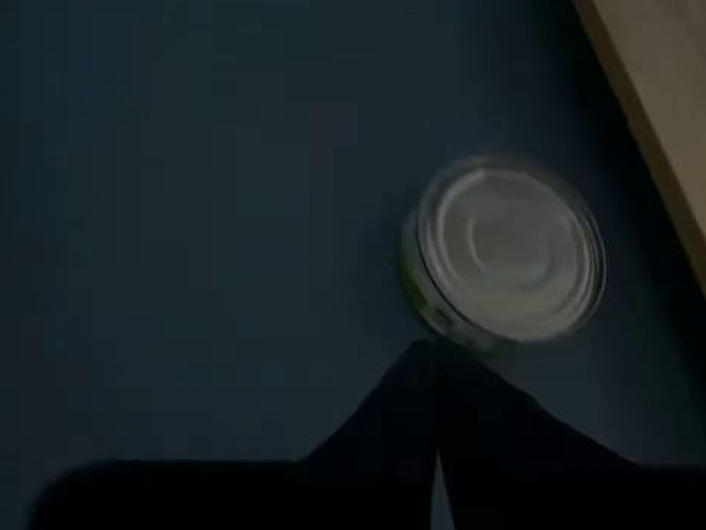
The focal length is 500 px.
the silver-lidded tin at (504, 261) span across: 8.9 cm
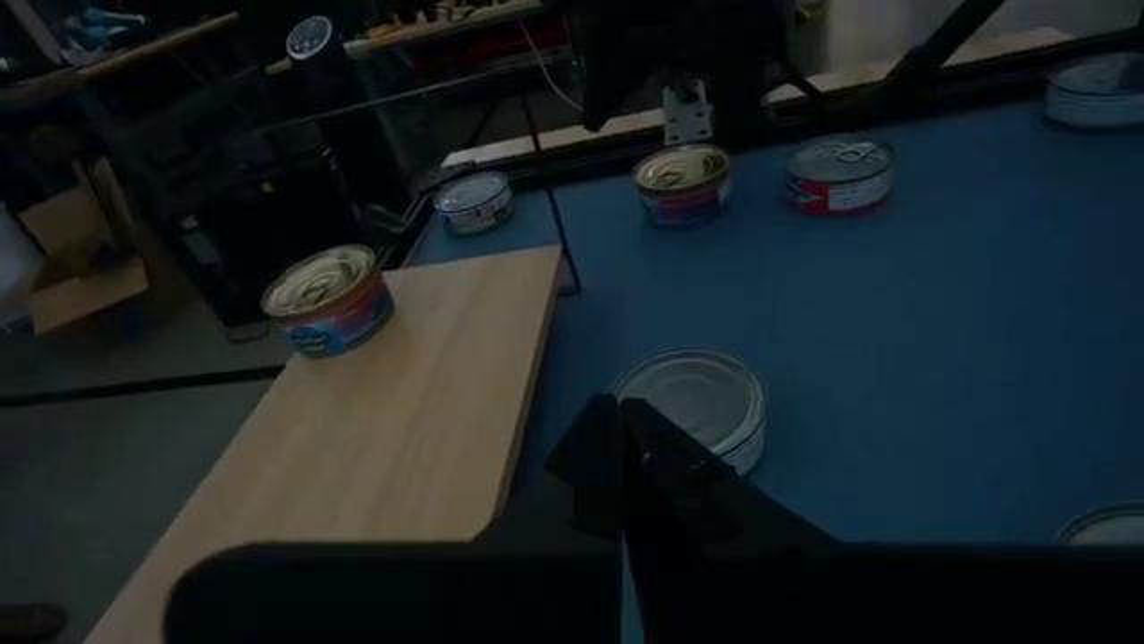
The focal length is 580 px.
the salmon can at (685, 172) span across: 7.8 cm
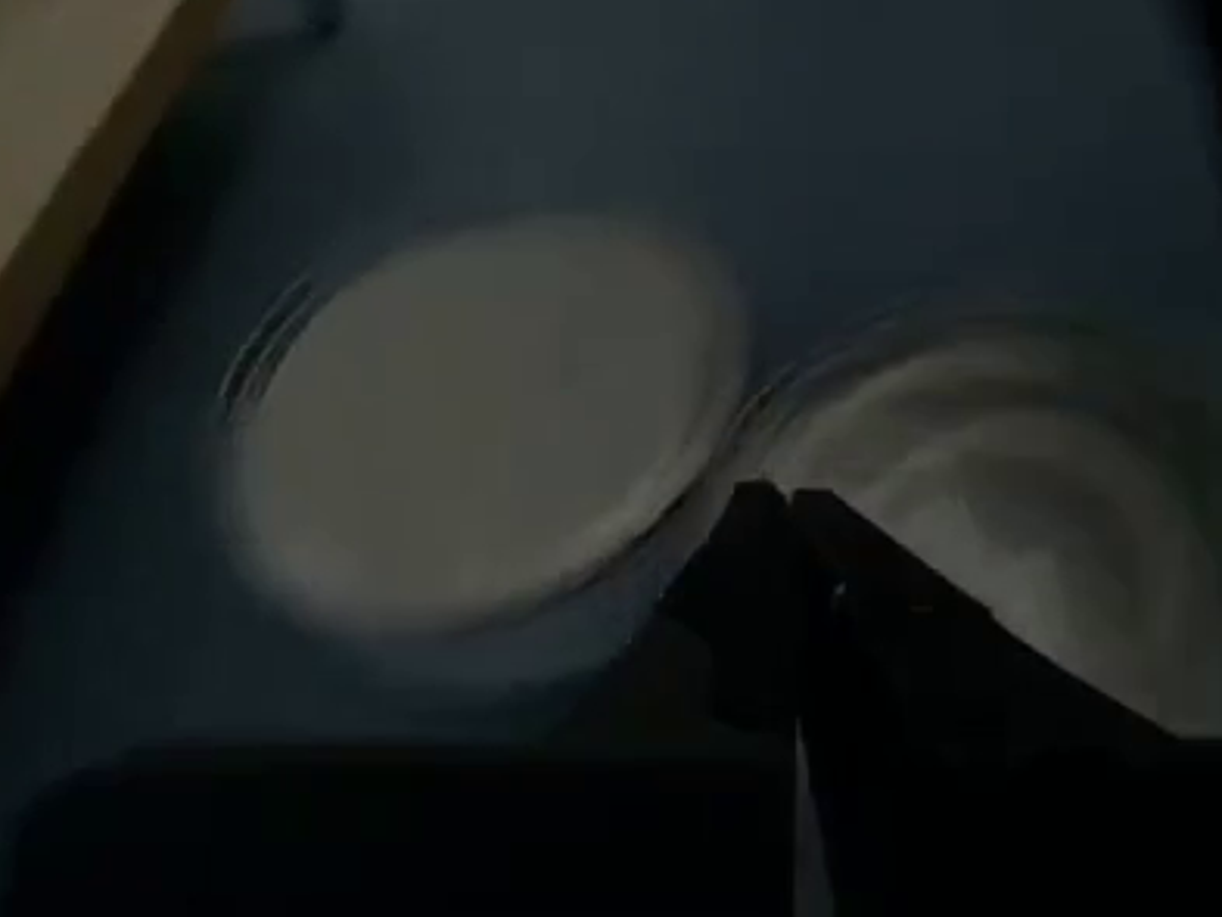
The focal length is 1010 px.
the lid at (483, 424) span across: 7.8 cm
